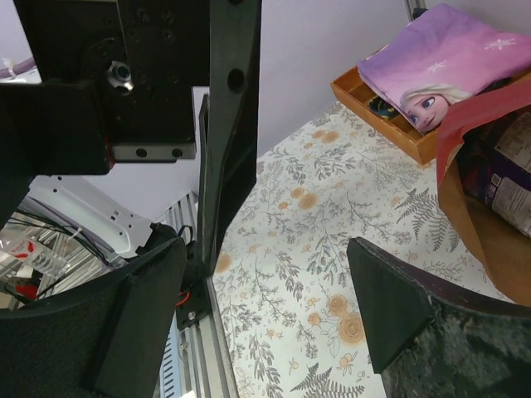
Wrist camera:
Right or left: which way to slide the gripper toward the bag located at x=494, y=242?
right
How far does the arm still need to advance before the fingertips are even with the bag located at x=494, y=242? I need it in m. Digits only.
0.117
